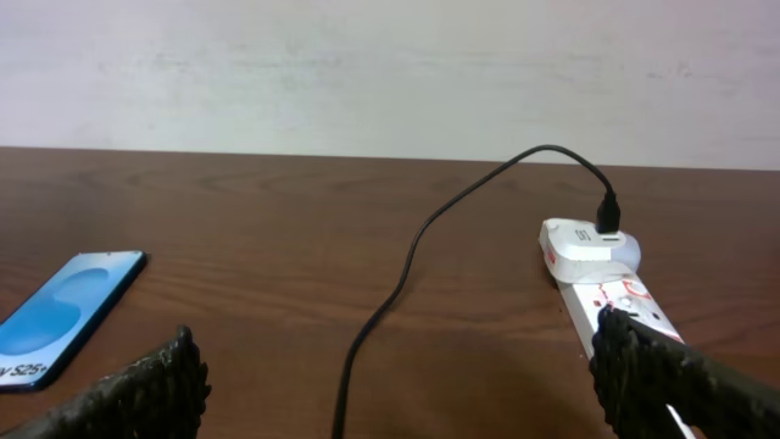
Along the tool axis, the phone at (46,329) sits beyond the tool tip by 17.2 cm.
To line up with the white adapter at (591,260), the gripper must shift right.
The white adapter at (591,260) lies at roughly 31.0 cm from the camera.
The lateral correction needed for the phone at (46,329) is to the left.
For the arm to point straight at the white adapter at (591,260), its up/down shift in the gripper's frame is 8.8 cm down.
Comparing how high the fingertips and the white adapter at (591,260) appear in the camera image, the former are lower.
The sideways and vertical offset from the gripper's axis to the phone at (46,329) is 27.1 cm left and 13.9 cm down.
